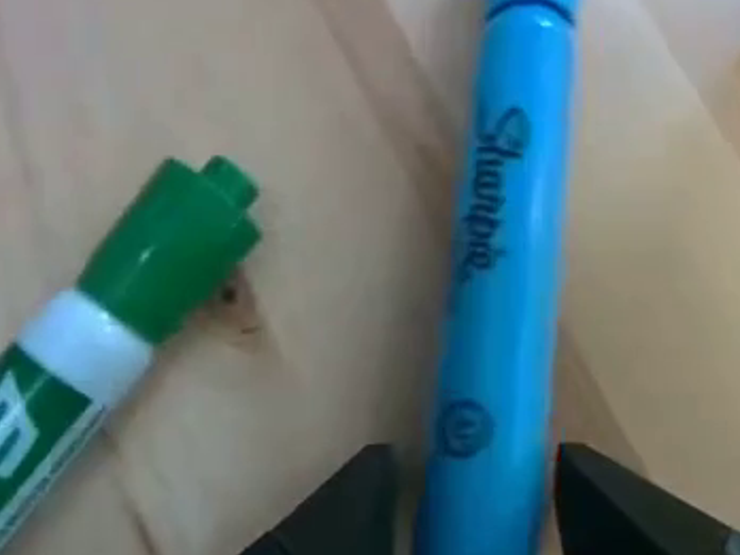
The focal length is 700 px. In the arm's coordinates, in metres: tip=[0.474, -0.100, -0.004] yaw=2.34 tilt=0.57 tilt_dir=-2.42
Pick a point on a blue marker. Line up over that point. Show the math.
Blue marker: pixel (488, 349)
Going straight down, the gripper lands at: (488, 480)
Offset right in the picture ≈ -0.002 m
Offset up in the picture ≈ 0.018 m
Picture right, in the arm's axes = (cos(yaw), sin(yaw)) = (cos(2.34), sin(2.34)) = (-0.696, 0.718)
Picture up, in the arm's axes = (-sin(yaw), cos(yaw)) = (-0.718, -0.696)
Move = offset right · picture right + offset up · picture up = -0.002 · (-0.696, 0.718) + 0.018 · (-0.718, -0.696) = (-0.012, -0.014) m
New position = tip + move = (0.474, -0.100) + (-0.012, -0.014) = (0.462, -0.114) m
Distance to move = √((-0.012)² + (-0.014)²) = 0.018 m
Lined up to begin with (within 0.02 m)? 0.018 < 0.02, so yes
